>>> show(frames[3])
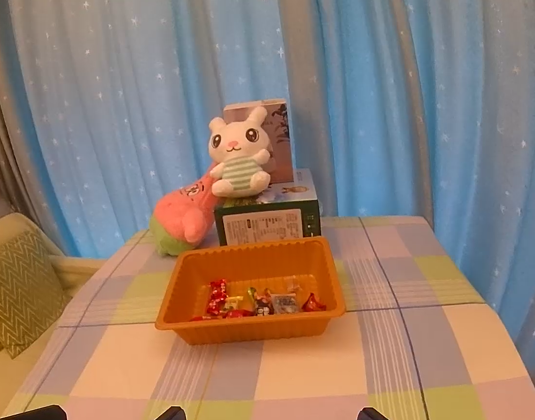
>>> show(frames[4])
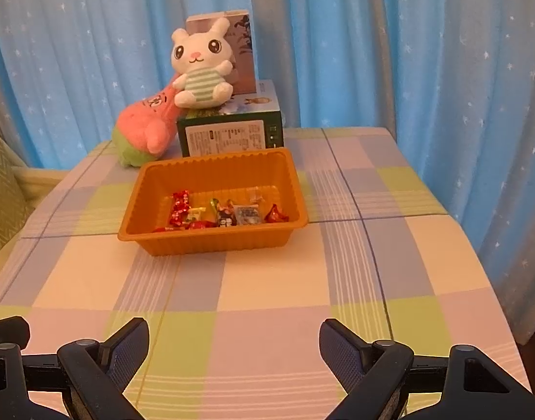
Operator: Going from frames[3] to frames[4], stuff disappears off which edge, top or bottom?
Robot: top
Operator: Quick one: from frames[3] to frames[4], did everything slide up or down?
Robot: up
